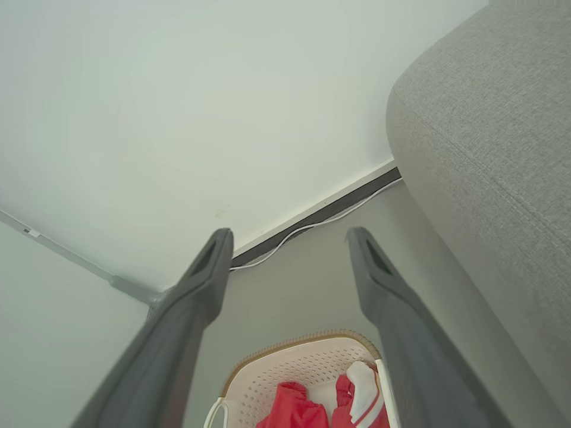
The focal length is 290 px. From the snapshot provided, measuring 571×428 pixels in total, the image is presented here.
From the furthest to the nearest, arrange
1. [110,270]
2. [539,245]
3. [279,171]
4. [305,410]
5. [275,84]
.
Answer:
1. [110,270]
2. [279,171]
3. [275,84]
4. [305,410]
5. [539,245]

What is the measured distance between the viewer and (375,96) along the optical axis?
60.9cm

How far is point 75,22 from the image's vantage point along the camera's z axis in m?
0.480

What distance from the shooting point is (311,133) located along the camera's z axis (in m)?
0.663

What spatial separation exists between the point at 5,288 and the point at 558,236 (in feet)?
3.266

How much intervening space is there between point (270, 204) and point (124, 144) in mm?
373

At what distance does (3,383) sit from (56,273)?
279 millimetres

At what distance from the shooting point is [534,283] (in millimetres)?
222

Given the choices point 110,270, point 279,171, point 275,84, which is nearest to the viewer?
point 275,84

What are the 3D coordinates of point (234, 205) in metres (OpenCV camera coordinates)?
(-0.135, -0.024, 0.778)

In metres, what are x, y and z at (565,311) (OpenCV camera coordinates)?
(0.196, 0.068, 0.201)

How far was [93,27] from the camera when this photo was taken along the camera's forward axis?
0.487m

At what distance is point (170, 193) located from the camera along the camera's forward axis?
739 mm

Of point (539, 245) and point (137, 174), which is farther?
point (137, 174)

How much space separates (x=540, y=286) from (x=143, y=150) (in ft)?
2.319

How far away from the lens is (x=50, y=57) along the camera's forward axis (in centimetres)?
51.4

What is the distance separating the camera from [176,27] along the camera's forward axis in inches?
19.65

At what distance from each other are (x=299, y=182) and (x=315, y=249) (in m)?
0.179

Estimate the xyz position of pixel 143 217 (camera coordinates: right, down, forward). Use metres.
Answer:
(-0.381, 0.010, 0.779)

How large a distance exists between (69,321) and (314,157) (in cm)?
76.7

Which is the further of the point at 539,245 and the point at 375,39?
the point at 375,39

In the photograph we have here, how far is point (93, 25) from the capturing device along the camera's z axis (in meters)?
0.486
